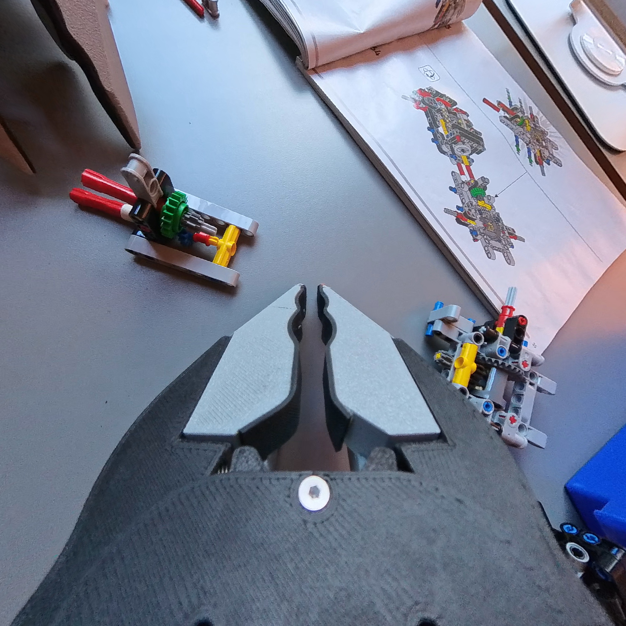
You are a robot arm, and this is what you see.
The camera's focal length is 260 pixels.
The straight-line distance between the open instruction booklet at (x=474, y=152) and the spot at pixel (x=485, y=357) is 17.0 cm.
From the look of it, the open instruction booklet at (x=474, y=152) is 21.2 cm from the camera.
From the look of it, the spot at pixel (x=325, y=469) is 13.4 cm from the camera.
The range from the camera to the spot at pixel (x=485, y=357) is 14.9 cm.
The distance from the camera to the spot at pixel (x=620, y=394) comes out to 19.7 cm.
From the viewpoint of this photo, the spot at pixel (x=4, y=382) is 11.1 cm away.
